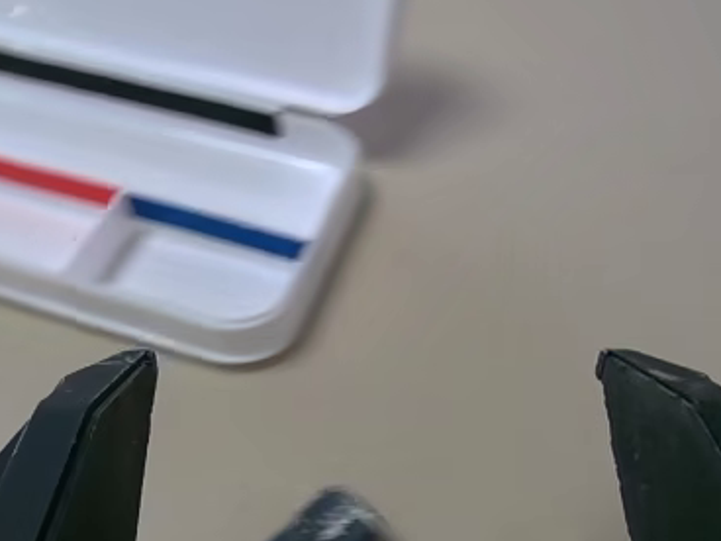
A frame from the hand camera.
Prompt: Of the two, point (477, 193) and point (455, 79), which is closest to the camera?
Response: point (477, 193)

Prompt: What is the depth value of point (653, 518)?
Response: 4.0in

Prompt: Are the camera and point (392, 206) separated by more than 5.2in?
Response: yes

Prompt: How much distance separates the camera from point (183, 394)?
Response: 7.8in

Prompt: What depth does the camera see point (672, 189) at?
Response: 9.8in

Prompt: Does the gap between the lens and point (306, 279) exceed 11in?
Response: no

